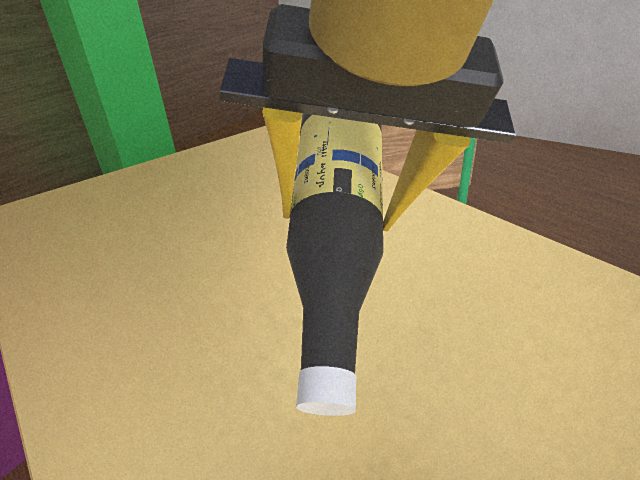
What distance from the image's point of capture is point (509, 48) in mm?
2745

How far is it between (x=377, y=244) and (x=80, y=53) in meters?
2.188

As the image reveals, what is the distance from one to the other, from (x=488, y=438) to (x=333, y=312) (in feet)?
0.757

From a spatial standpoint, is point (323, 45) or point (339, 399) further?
point (339, 399)

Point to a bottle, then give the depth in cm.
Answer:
(334,252), 24.1 cm

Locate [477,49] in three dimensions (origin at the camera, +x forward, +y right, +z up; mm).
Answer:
(178, 64, 78)

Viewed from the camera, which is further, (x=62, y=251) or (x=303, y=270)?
(x=62, y=251)

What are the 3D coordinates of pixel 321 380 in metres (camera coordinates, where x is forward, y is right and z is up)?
(0.212, 0.001, -0.068)

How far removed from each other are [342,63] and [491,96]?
65 millimetres

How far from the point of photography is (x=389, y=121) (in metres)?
0.194

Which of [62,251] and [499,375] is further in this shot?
[62,251]

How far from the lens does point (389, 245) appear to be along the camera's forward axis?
610 mm

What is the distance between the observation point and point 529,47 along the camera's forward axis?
8.788ft

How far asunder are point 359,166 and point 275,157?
0.073 m

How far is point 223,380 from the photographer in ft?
1.417

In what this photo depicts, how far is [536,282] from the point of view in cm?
52.8

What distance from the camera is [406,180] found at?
0.235 meters

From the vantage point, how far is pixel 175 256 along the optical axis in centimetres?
61.6
